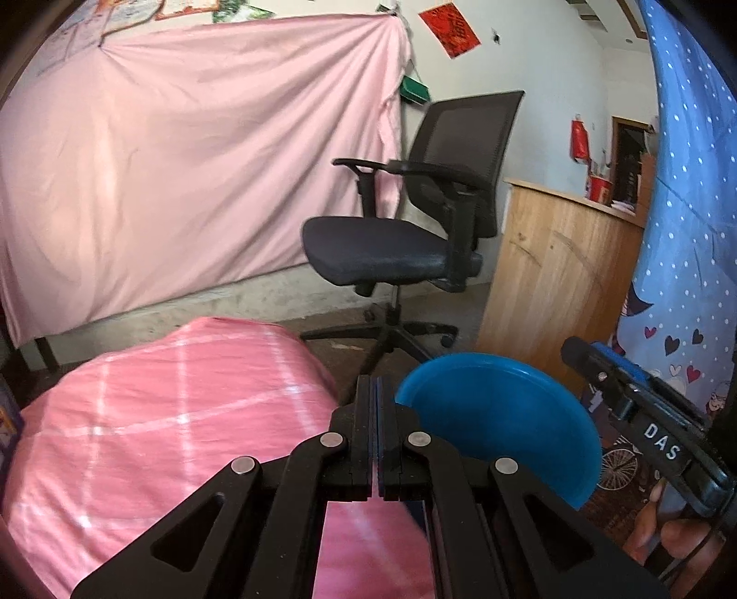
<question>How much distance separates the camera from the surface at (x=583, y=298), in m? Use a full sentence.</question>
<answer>Looking through the camera, the surface at (x=583, y=298) is about 0.495 meters away.</answer>
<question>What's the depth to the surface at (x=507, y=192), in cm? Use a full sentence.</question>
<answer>The distance between the lens and the surface at (x=507, y=192) is 62.4 centimeters.</answer>
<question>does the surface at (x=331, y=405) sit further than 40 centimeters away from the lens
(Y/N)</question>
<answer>N</answer>
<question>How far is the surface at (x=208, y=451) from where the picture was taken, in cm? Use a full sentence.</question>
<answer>The surface at (x=208, y=451) is at a depth of 17.1 centimeters.</answer>
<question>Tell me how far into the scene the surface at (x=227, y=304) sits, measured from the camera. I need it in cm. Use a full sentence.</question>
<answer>The range from the camera to the surface at (x=227, y=304) is 111.8 centimeters.</answer>
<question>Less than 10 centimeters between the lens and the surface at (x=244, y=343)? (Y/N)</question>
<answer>N</answer>
